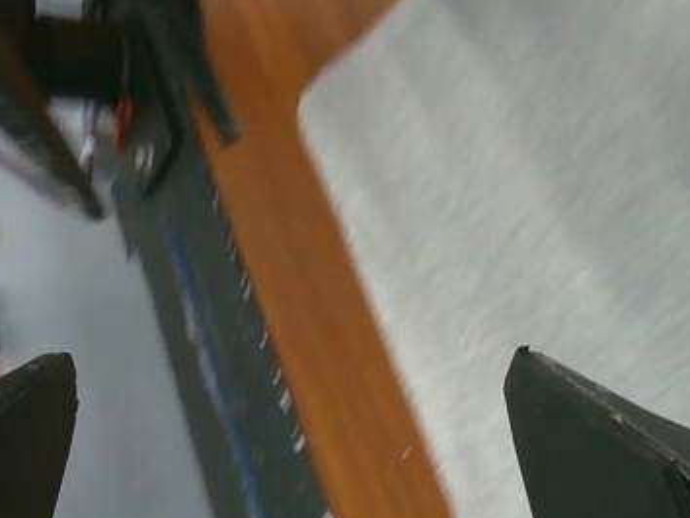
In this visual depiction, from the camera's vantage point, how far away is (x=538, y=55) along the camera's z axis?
0.274 meters

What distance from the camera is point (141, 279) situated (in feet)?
1.786

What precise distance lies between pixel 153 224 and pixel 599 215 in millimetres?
349

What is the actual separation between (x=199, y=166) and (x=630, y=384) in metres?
0.310

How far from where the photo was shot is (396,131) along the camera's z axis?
12.98 inches

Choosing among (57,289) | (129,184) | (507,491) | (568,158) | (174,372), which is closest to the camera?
(568,158)

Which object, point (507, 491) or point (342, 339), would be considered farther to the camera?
point (342, 339)

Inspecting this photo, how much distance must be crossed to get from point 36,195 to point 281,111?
17.09 inches

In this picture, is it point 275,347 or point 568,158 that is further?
point 275,347

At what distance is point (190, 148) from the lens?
1.600ft

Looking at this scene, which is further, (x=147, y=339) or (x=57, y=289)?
(x=57, y=289)

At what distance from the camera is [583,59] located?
260 millimetres

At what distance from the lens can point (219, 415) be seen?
46.1cm

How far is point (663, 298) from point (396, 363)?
0.128 metres

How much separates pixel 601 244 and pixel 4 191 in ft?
2.468

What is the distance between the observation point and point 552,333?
0.269m

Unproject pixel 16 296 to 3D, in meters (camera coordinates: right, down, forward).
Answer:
(-0.356, 0.041, 0.808)

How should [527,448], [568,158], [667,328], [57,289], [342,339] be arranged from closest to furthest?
[527,448], [667,328], [568,158], [342,339], [57,289]

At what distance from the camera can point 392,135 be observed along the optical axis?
0.332 metres

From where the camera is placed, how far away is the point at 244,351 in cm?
44.2

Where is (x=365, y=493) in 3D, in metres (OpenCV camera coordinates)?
(0.009, 0.111, 0.362)

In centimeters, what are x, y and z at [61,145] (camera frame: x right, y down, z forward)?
(-7.3, -2.9, 19.4)

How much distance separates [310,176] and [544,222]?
149mm
